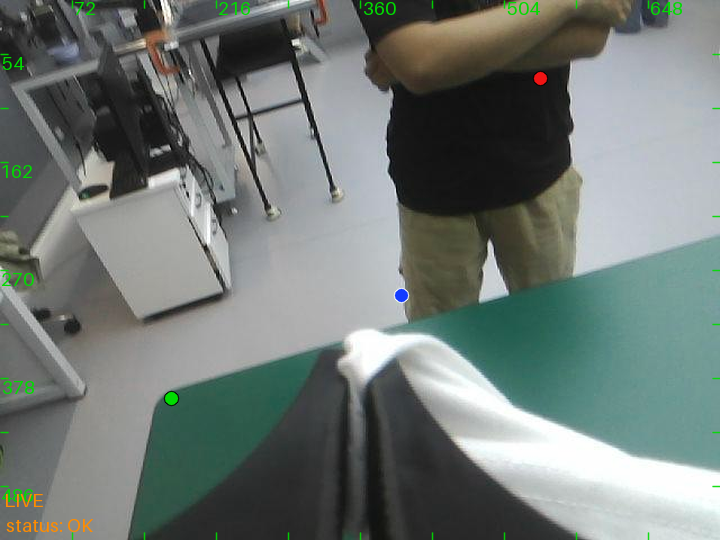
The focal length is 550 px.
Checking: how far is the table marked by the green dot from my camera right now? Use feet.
2.8ft
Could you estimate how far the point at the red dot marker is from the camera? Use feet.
2.9ft
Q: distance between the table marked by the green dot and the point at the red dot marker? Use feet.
2.5ft
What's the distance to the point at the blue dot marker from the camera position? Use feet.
6.9ft
